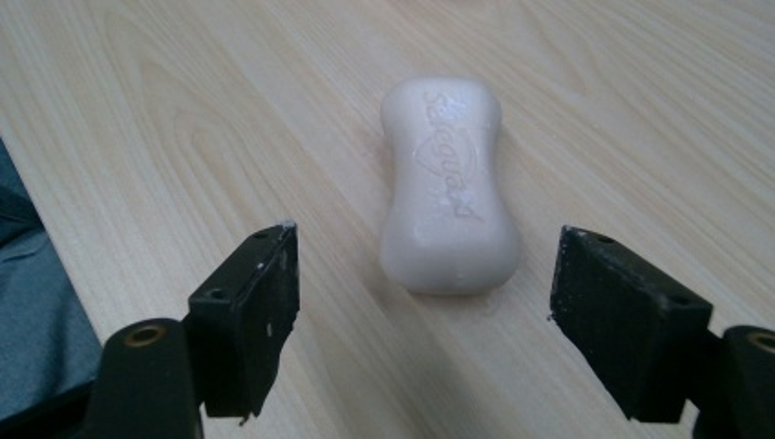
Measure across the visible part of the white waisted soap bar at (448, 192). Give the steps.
True span ≈ 8.5 cm
Endpoints: (448, 77), (448, 293)
Span in the image = 293 − 77 = 216 px
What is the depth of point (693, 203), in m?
0.173
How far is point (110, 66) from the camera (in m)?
0.196
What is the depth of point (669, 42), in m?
0.209
